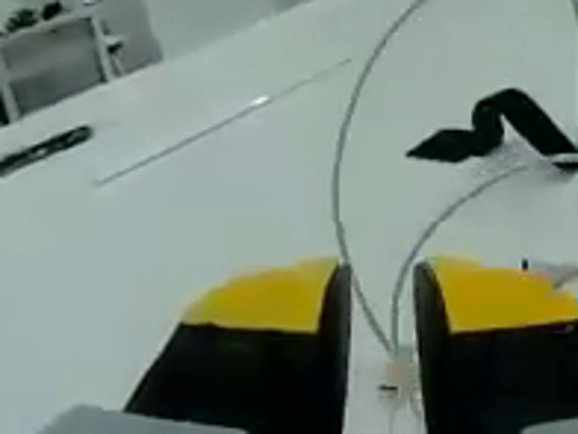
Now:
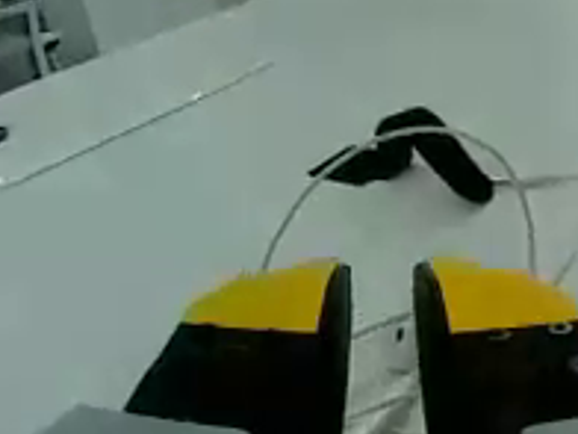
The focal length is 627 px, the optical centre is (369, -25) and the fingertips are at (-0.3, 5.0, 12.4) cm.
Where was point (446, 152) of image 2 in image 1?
[537, 128]
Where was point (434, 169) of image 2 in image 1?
[530, 143]
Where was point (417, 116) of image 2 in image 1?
[510, 97]
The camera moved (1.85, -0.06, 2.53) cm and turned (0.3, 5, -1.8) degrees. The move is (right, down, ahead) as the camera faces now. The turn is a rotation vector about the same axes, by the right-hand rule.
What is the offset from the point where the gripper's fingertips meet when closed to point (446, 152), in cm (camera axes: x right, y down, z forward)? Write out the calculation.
In image 1: (537, 128)
Lens distortion: too large to triangulate
Depth by eye ≈ 25.9 cm
Right of the camera ≈ 3.3 cm
Down from the camera ≈ 7.5 cm
From the fingertips = (right, down, depth) − fingertips = (3.3, 7.5, 25.9) − (-0.3, 5.0, 12.4) = (3.6, 2.5, 13.5) cm
If I closed now, would that point be between the fingertips? no
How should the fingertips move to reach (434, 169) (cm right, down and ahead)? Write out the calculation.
In image 1: (530, 143)
Lens distortion: too large to triangulate
Depth by eye ≈ 25.9 cm
Right of the camera ≈ 2.8 cm
Down from the camera ≈ 8.3 cm
From the fingertips = (right, down, depth) − fingertips = (2.8, 8.3, 25.9) − (-0.3, 5.0, 12.4) = (3.1, 3.3, 13.5) cm
If I closed now, would that point be between the fingertips? no
